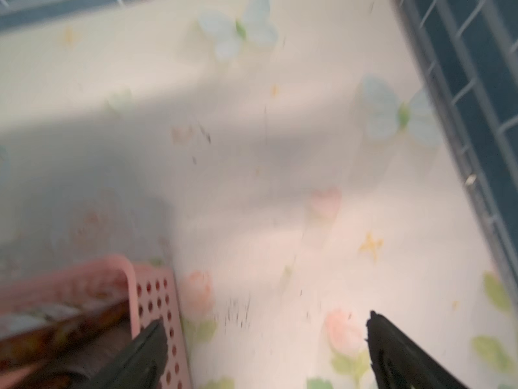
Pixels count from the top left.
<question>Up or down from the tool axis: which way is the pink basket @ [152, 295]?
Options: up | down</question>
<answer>down</answer>
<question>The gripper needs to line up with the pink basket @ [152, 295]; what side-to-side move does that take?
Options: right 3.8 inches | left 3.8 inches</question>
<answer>left 3.8 inches</answer>
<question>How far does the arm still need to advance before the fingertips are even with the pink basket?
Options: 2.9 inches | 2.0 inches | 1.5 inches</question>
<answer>2.9 inches</answer>
